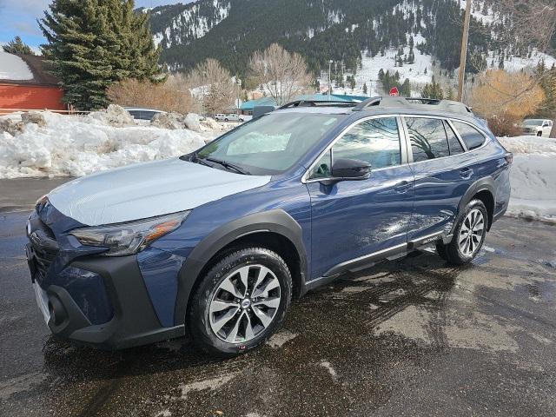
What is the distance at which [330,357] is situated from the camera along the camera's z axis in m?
2.80

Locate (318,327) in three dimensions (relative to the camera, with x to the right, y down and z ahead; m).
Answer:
(0.32, 0.93, 3.19)

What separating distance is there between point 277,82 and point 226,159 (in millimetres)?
59113

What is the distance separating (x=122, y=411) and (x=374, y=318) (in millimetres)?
2001

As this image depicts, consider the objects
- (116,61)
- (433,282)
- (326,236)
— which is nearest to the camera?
(326,236)

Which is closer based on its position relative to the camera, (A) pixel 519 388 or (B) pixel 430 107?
(A) pixel 519 388

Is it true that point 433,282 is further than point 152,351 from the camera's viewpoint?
Yes

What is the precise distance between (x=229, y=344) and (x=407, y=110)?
2.63 metres

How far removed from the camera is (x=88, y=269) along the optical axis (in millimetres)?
2203

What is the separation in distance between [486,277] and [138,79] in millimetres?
34009

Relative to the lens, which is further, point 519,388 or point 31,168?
point 31,168

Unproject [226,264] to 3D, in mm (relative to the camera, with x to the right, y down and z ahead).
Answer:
(-322, 349, 2529)

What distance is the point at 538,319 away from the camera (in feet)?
11.3

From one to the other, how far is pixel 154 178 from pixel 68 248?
2.79 ft

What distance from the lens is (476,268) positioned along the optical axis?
4.56 metres

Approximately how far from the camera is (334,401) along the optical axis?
2365mm

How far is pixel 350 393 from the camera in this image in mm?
2436

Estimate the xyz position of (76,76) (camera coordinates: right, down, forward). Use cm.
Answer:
(-1617, -1058, 3262)

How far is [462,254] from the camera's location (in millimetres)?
4453

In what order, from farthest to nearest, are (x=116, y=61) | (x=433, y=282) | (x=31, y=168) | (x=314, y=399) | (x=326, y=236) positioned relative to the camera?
(x=116, y=61)
(x=31, y=168)
(x=433, y=282)
(x=326, y=236)
(x=314, y=399)

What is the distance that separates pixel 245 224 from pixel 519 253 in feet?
13.8

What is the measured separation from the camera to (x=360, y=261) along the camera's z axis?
3314mm

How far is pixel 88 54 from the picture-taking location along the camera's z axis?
32.2 meters
